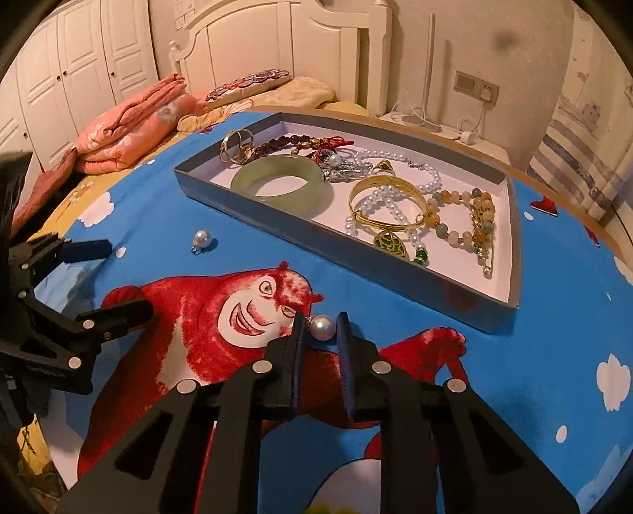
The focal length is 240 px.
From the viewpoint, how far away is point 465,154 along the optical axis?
0.201m

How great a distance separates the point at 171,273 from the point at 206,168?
0.422 ft

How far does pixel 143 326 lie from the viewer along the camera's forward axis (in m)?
0.129

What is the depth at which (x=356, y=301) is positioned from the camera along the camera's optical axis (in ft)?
0.457

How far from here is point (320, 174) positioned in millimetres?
191

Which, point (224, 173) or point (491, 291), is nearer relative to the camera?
point (491, 291)

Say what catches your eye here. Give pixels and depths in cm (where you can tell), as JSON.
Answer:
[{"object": "grey tray", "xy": [356, 253], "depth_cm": 13.6}, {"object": "pearl earring", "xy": [321, 327], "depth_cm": 11.9}, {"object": "jade bangle", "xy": [281, 178]}, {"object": "gold bangle", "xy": [390, 206]}, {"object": "blue cartoon bedspread", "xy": [514, 356], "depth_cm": 10.7}]

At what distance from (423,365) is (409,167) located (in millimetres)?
199

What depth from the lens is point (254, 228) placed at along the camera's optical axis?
0.181 meters

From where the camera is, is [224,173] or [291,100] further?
[291,100]

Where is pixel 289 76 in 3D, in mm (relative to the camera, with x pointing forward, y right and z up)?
(813, -120, 785)

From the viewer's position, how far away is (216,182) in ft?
0.744

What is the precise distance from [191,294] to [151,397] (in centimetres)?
7.4

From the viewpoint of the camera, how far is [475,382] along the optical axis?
0.102 meters

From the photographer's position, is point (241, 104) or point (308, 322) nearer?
point (308, 322)

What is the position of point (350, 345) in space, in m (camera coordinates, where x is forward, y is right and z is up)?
(0.089, 0.012, -0.032)

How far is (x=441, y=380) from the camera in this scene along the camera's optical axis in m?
0.106

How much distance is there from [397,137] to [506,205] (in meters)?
0.135
